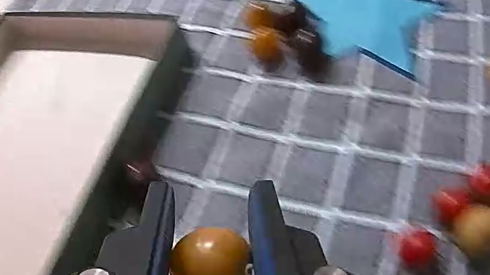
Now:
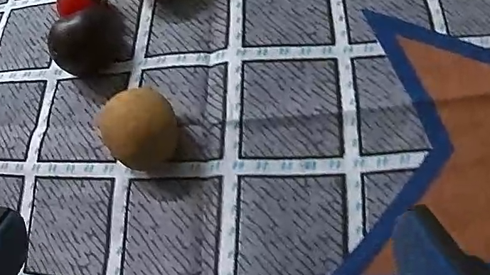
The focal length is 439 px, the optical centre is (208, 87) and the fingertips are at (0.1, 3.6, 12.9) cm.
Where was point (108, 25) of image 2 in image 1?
out of view
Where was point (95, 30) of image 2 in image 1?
out of view
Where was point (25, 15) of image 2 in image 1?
[350, 232]
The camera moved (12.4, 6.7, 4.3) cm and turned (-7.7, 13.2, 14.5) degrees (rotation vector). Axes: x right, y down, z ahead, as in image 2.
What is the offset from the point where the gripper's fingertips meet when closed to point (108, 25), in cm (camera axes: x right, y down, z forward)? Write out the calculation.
Same point in image 1: out of view, so can't triangulate
Estimated depth ≈ 16.3 cm
Right of the camera = (x - centre x) × depth / focal length = (108 - 208) × 16.3 / 439 = -3.7 cm
Down from the camera = (y - centre y) × depth / focal length = (25 - 87) × 16.3 / 439 = -2.3 cm
From the fingertips = (right, down, depth) - fingertips = (-3.7, -2.3, 16.3) - (0.1, 3.6, 12.9) = (-3.8, -5.9, 3.4) cm
Between the fingers? no
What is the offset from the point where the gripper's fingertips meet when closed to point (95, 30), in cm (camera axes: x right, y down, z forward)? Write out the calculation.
Same point in image 1: out of view, so can't triangulate
Estimated depth ≈ 15.9 cm
Right of the camera = (x - centre x) × depth / focal length = (95 - 208) × 15.9 / 439 = -4.1 cm
Down from the camera = (y - centre y) × depth / focal length = (30 - 87) × 15.9 / 439 = -2.1 cm
From the fingertips = (right, down, depth) - fingertips = (-4.1, -2.1, 15.9) - (0.1, 3.6, 12.9) = (-4.2, -5.7, 3.0) cm
Between the fingers? no
